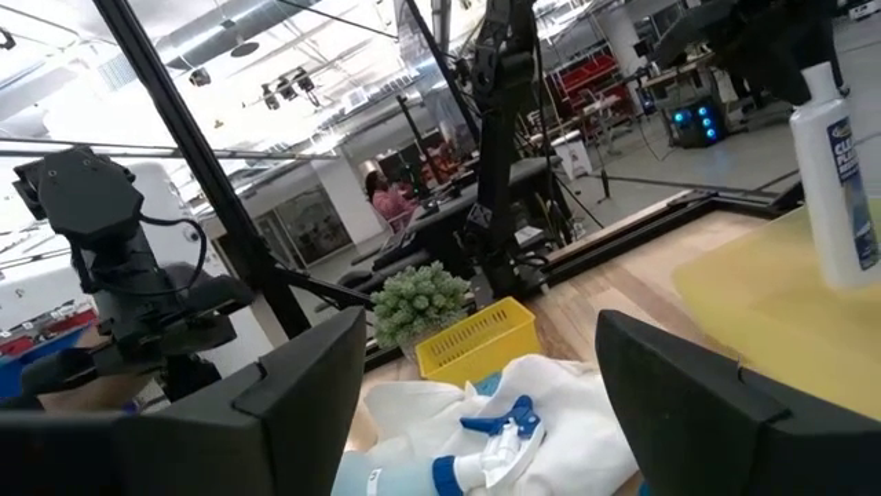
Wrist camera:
> If the goal is to get the white bottle at (843, 226) farther from the photo's vertical midline, should I tap its left or right side? Return JSON.
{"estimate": "left"}
> The white bottle at (843, 226) would fall on which page of a book spread, left or right, if the image is printed as-is? Return JSON.
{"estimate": "right"}
